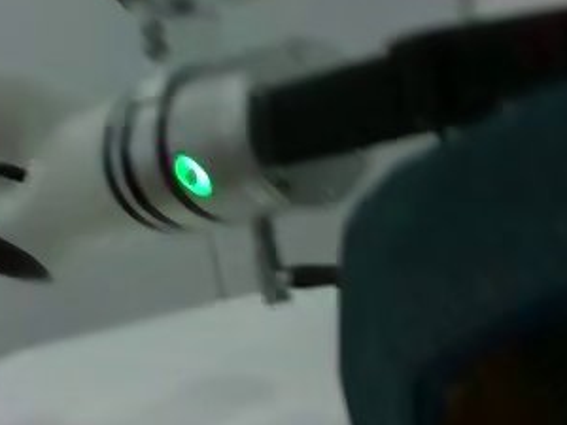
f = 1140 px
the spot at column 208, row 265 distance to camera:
62.6 inches.
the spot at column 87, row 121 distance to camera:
17.0 inches.
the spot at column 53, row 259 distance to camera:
18.5 inches.
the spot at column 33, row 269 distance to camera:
18.8 inches.
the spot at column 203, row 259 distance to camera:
62.3 inches.
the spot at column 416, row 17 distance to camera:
58.4 inches.
